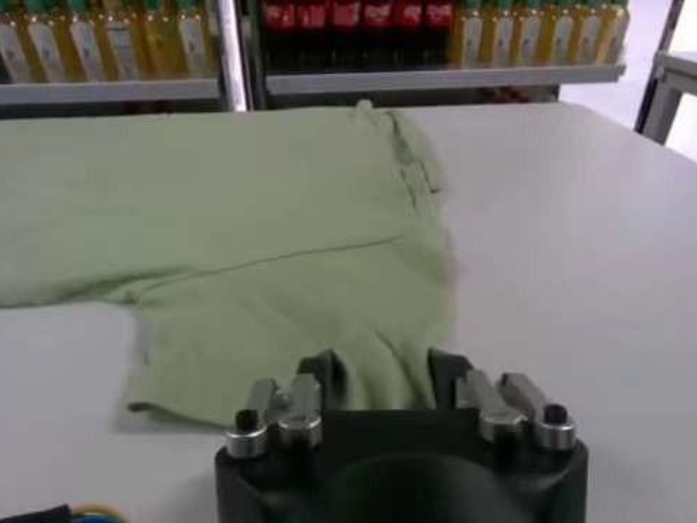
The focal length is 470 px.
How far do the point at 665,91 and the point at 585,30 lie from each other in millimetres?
237

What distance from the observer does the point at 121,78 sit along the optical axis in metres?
1.063

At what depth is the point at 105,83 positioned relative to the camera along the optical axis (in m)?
1.040

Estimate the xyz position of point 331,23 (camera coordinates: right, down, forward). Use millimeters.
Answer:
(-36, -518, 1029)

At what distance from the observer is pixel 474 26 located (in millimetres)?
1064

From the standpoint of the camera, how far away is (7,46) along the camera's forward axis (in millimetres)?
985

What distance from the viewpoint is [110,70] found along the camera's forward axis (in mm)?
1054

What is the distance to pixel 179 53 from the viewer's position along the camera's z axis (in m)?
1.046

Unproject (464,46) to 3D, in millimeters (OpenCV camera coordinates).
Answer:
(272, -501, 1083)

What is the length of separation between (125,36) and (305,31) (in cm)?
37.3

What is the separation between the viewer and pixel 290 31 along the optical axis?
102.8 cm

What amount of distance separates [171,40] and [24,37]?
283 mm

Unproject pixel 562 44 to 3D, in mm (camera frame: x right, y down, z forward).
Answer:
(514, -518, 1098)

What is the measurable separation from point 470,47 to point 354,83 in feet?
0.936

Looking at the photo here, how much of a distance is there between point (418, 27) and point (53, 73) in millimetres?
801

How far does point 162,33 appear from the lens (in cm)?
101.9

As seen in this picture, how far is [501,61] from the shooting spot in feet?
3.677
